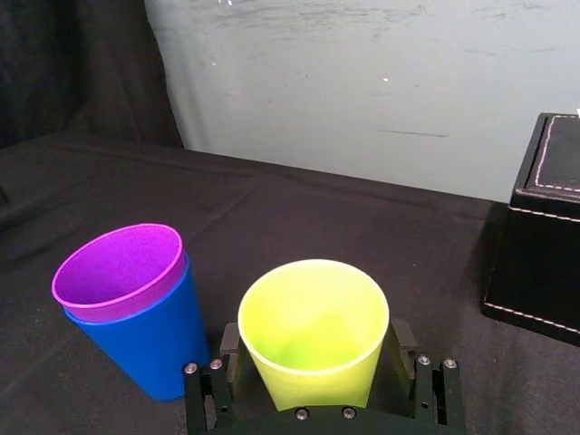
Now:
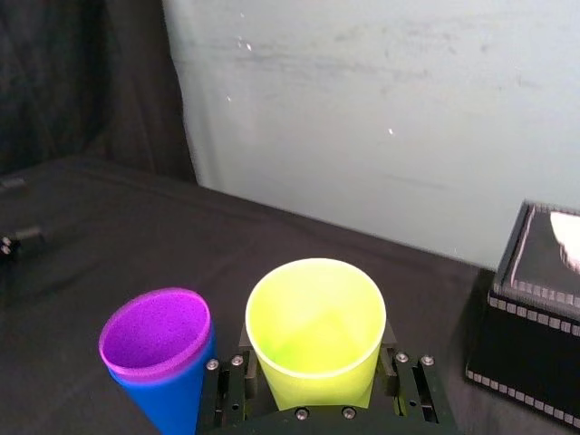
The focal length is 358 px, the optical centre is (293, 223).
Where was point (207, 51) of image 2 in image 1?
[187, 12]
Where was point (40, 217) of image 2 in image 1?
[17, 191]
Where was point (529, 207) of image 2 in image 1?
[548, 117]
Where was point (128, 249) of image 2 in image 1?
[109, 213]
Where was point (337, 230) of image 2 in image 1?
[333, 178]
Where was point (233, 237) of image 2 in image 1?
[221, 194]
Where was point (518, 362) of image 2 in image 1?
[547, 280]
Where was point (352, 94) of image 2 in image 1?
[343, 43]
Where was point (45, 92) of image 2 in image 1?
[16, 64]
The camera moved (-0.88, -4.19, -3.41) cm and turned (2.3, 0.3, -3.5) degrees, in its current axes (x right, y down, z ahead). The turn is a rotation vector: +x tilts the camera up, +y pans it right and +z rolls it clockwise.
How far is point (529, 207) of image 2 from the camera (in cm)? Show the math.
In image 1: (548, 117)
Lens distortion: small
With the camera's turn undone = (548, 117) rotated by (-2.3, -0.3, 3.5) degrees = (548, 148)
Shift in y = 148 − 207 = -59 px
Pixels from centre = 148 − 223 = -75 px
Depth = (focal length × move down − pixels from centre × move ahead) / shift = (358 × (-4.19) − (-75) × (-3.41)) / (-59) = (-1500.02 − 255.75) / (-59) = -1755.77 / (-59) = 29.8 cm
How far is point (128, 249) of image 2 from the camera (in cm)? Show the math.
In image 1: (109, 213)
Lens distortion: small
With the camera's turn undone = (109, 213) rotated by (-2.3, -0.3, 3.5) degrees = (107, 216)
Shift in y = 216 − 249 = -33 px
Pixels from centre = 216 − 223 = -7 px
Depth = (focal length × move down − pixels from centre × move ahead) / shift = (358 × (-4.19) − (-7) × (-3.41)) / (-33) = (-1500.02 − 23.87) / (-33) = -1523.89 / (-33) = 46.2 cm
